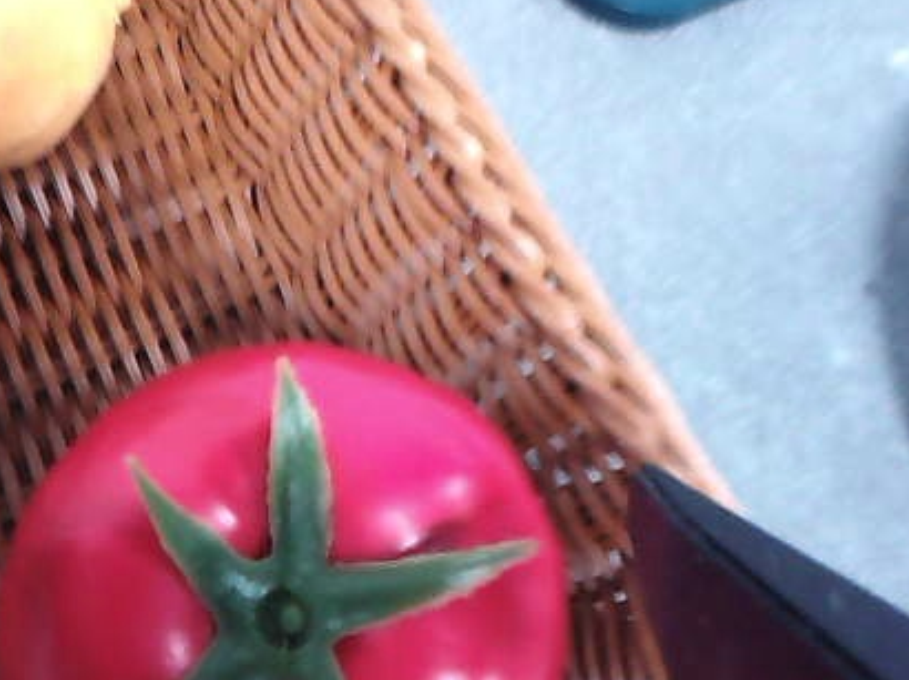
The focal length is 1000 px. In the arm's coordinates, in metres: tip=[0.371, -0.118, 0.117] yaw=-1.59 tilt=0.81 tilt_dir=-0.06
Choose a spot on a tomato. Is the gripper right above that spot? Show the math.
Tomato: pixel (109, 621)
Going straight down, the gripper lands at: (312, 511)
Gap right in the image ≈ -0.026 m
Gap up in the image ≈ -0.012 m
Image right, in the arm's axes = (cos(yaw), sin(yaw)) = (cos(-1.59), sin(-1.59)) = (-0.019, -1.000)
Image up, in the arm's axes = (-sin(yaw), cos(yaw)) = (1.000, -0.019)
Move = gap right × image right + gap up × image up = -0.026 × (-0.019, -1.000) + (-0.012) × (1.000, -0.019) = (-0.012, 0.026) m
Target = tip + move = (0.371, -0.118) + (-0.012, 0.026) = (0.359, -0.092) m
Distance to move = √((-0.012)² + 0.026²) = 0.029 m
Lined up (within 0.02 m)? 0.029 ≥ 0.02, so no
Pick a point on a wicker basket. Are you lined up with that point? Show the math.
Wicker basket: pixel (287, 167)
Going straight down, the gripper lands at: (312, 511)
Gap right in the image ≈ -0.003 m
Gap up in the image ≈ 0.082 m
Image right, in the arm's axes = (cos(yaw), sin(yaw)) = (cos(-1.59), sin(-1.59)) = (-0.019, -1.000)
Image up, in the arm's axes = (-sin(yaw), cos(yaw)) = (1.000, -0.019)
Move = gap right × image right + gap up × image up = -0.003 × (-0.019, -1.000) + 0.082 × (1.000, -0.019) = (0.082, 0.001) m
Target = tip + move = (0.371, -0.118) + (0.082, 0.001) = (0.453, -0.117) m
Distance to move = √(0.082² + 0.001²) = 0.082 m
Lined up (within 0.02 m)? 0.082 ≥ 0.02, so no
